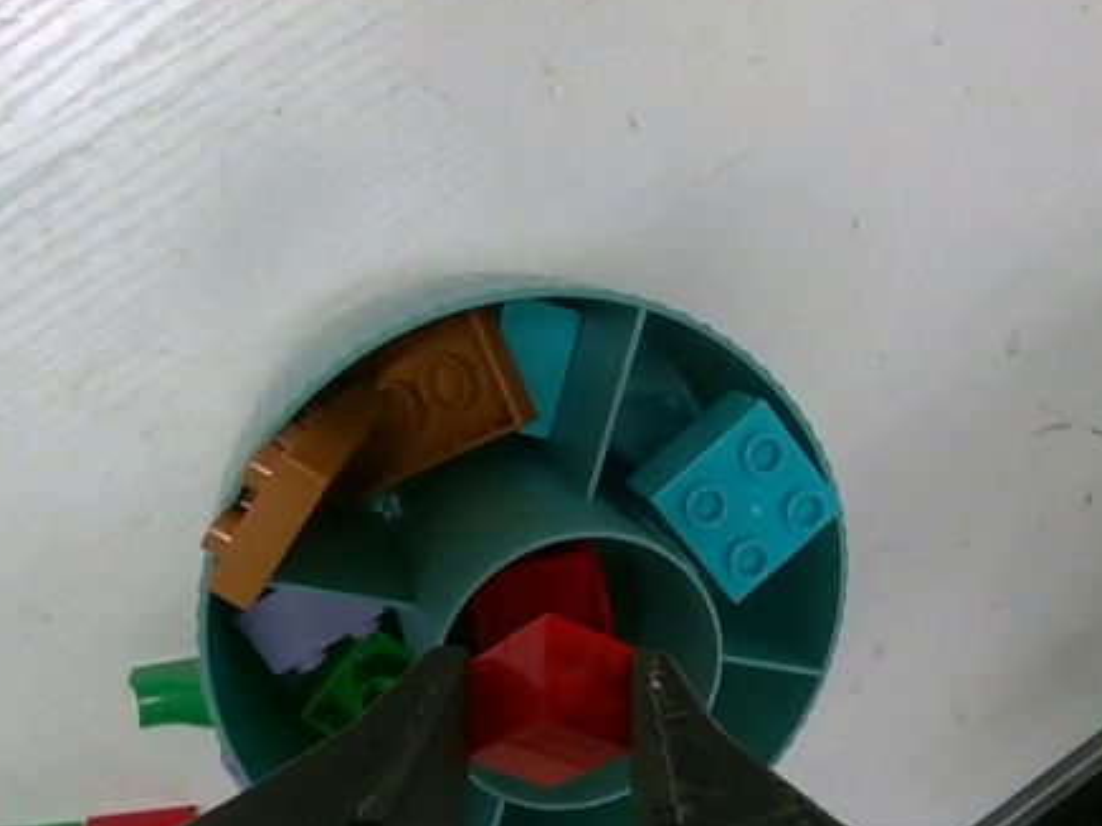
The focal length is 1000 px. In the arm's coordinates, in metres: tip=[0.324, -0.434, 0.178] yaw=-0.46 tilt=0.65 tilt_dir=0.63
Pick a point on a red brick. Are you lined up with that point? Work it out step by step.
Red brick: pixel (553, 698)
Where the gripper would land, going straight down: (550, 673)
Gap right in the picture ≈ -0.003 m
Gap up in the picture ≈ 0.002 m
Picture right, in the arm's axes = (cos(yaw), sin(yaw)) = (cos(-0.46), sin(-0.46)) = (0.896, -0.444)
Picture up, in the arm's axes = (-sin(yaw), cos(yaw)) = (0.444, 0.896)
Move = gap right × picture right + gap up × picture up = -0.003 × (0.896, -0.444) + 0.002 × (0.444, 0.896) = (-0.002, 0.003) m
Target = tip + move = (0.324, -0.434) + (-0.002, 0.003) = (0.322, -0.431) m
Distance to move = √((-0.002)² + 0.003²) = 0.004 m
Lined up (within 0.02 m)? 0.004 < 0.02, so yes
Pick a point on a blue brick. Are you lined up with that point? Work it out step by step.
Blue brick: pixel (741, 500)
Where the gripper would land, going straight down: (550, 673)
Gap right in the picture ≈ 0.057 m
Gap up in the picture ≈ 0.009 m
Picture right, in the arm's axes = (cos(yaw), sin(yaw)) = (cos(-0.46), sin(-0.46)) = (0.896, -0.444)
Picture up, in the arm's axes = (-sin(yaw), cos(yaw)) = (0.444, 0.896)
Move = gap right × picture right + gap up × picture up = 0.057 × (0.896, -0.444) + 0.009 × (0.444, 0.896) = (0.055, -0.017) m
Target = tip + move = (0.324, -0.434) + (0.055, -0.017) = (0.379, -0.451) m
Distance to move = √(0.055² + (-0.017)²) = 0.058 m
Lined up (within 0.02 m)? 0.058 ≥ 0.02, so no
